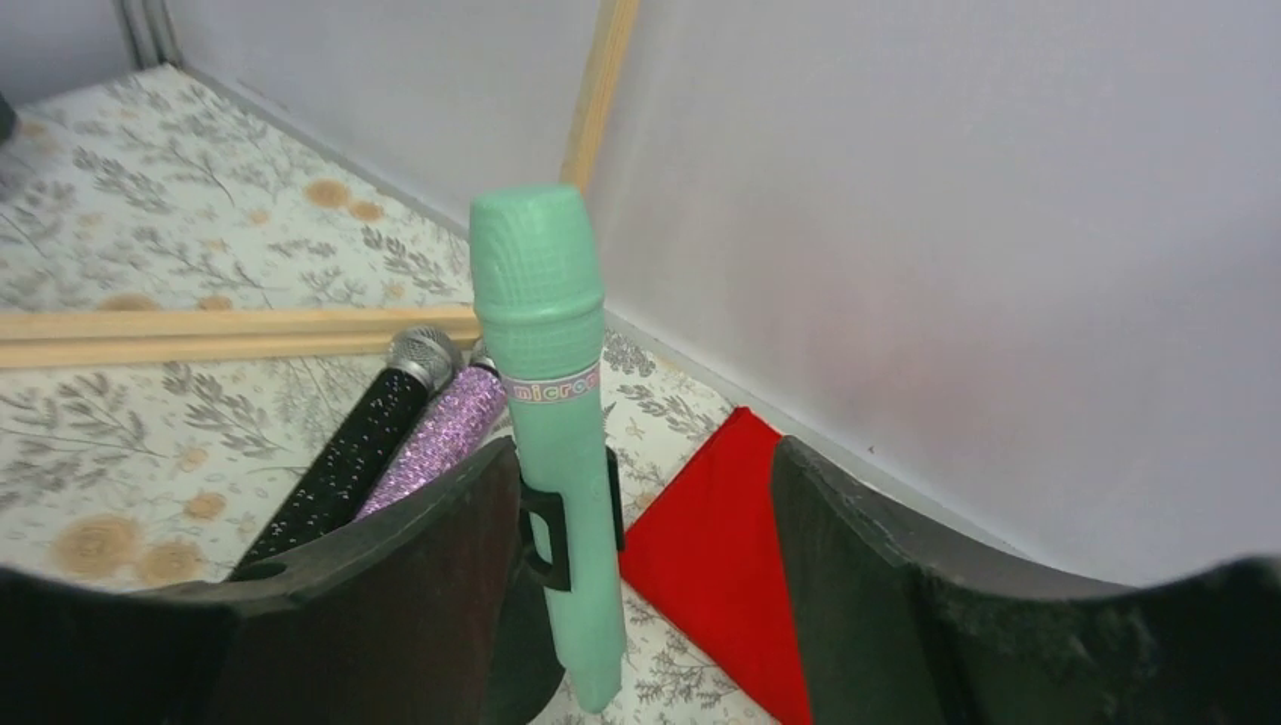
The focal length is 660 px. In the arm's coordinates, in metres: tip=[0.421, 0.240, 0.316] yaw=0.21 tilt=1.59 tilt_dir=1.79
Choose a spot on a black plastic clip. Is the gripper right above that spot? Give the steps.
Black plastic clip: at (540, 502)
Going straight down, the gripper lands: below the image
Gap right in the image ≈ -0.012 m
Gap up in the image ≈ 0.037 m
Image right, in the arm's axes = (cos(yaw), sin(yaw)) = (cos(0.21), sin(0.21)) = (0.978, 0.208)
Image up, in the arm's axes = (-sin(yaw), cos(yaw)) = (-0.208, 0.978)
Move = gap right × image right + gap up × image up = -0.012 × (0.978, 0.208) + 0.037 × (-0.208, 0.978) = (-0.019, 0.034) m
Target = tip + move = (0.421, 0.240) + (-0.019, 0.034) = (0.402, 0.274) m
Distance to move = √((-0.019)² + 0.034²) = 0.039 m
Lined up (within 0.02 m)? 0.039 ≥ 0.02, so no
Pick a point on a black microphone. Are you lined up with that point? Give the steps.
Black microphone: at (425, 355)
Going straight down, the gripper lands: below the image
Gap right in the image ≈ -0.091 m
Gap up in the image ≈ 0.235 m
Image right, in the arm's axes = (cos(yaw), sin(yaw)) = (cos(0.21), sin(0.21)) = (0.978, 0.208)
Image up, in the arm's axes = (-sin(yaw), cos(yaw)) = (-0.208, 0.978)
Move = gap right × image right + gap up × image up = -0.091 × (0.978, 0.208) + 0.235 × (-0.208, 0.978) = (-0.138, 0.211) m
Target = tip + move = (0.421, 0.240) + (-0.138, 0.211) = (0.283, 0.451) m
Distance to move = √((-0.138)² + 0.211²) = 0.252 m
Lined up (within 0.02 m)? 0.252 ≥ 0.02, so no
